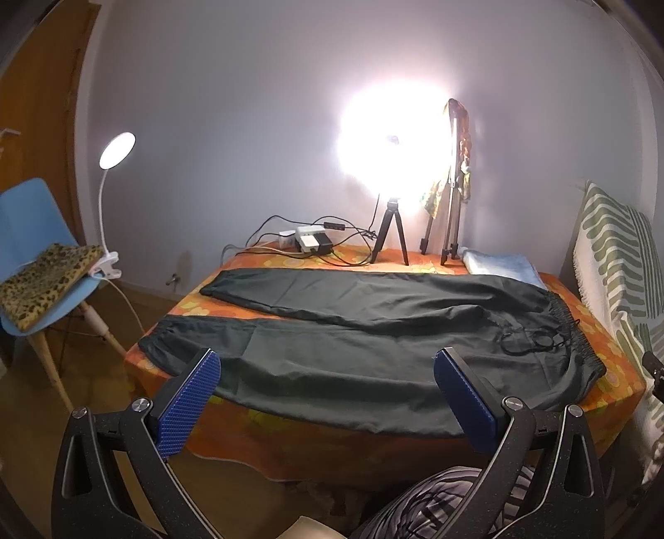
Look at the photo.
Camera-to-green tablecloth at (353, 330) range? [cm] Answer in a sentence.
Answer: I can't spot any green tablecloth.
Compute the depth of the point at (497, 256) in camera coordinates. [cm] Answer in a sentence.
Answer: That's 71 cm.
